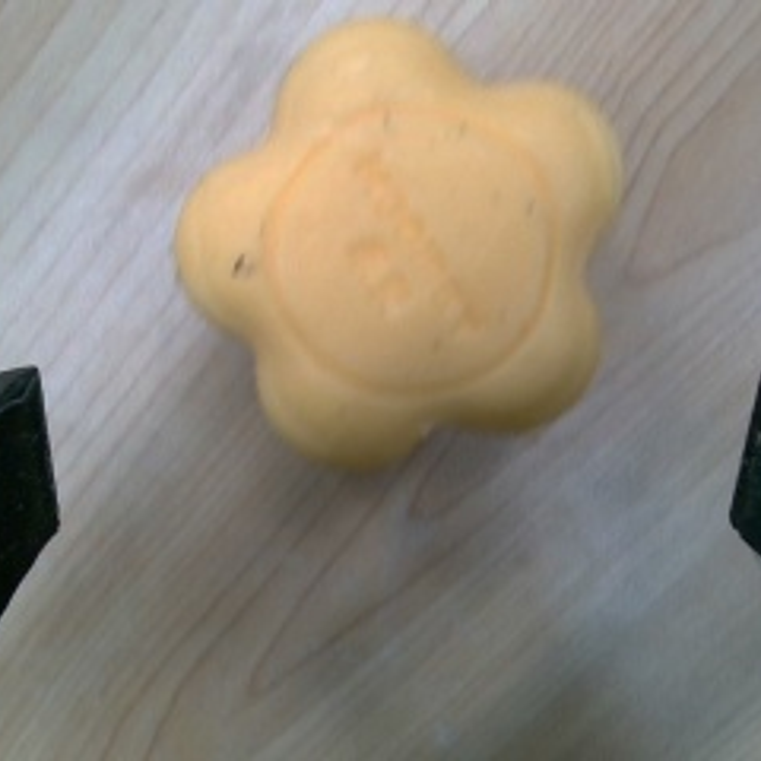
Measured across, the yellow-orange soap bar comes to 6 cm.
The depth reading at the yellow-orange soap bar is 9 cm.
